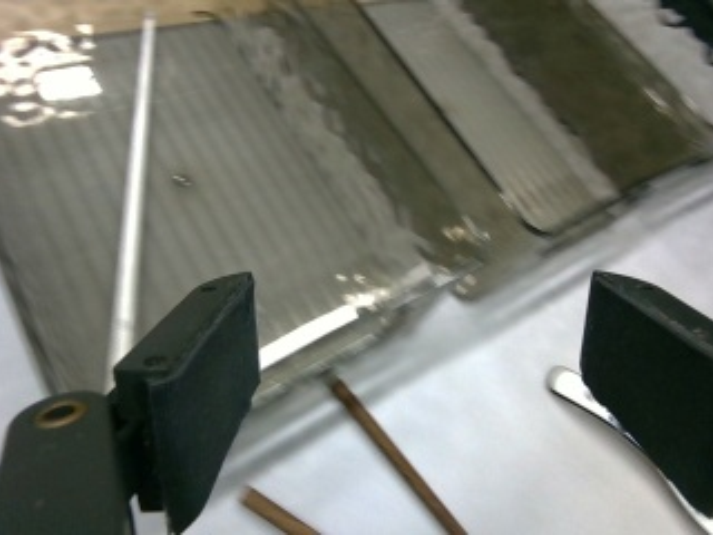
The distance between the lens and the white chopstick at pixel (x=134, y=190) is 9.8 in.
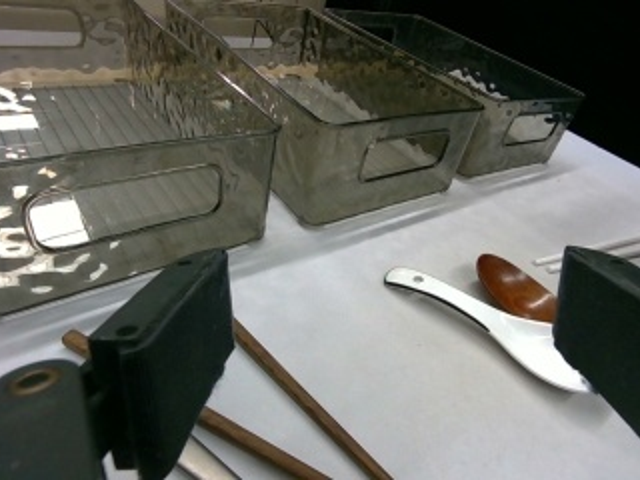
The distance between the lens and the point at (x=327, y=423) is 7.3 in.
